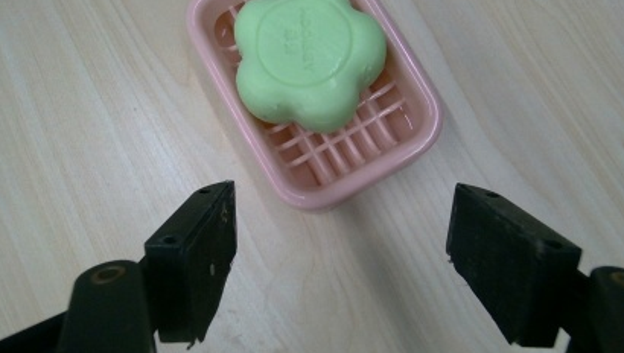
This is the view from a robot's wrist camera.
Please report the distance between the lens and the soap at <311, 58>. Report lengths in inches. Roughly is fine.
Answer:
5 inches.
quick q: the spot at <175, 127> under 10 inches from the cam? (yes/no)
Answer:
Yes.
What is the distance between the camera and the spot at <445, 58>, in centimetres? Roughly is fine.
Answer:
18 centimetres.
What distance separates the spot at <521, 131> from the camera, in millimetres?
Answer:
173 millimetres.
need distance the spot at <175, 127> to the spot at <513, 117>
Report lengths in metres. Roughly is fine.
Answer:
0.18 metres.
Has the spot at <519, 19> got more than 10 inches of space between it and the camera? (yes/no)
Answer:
No.
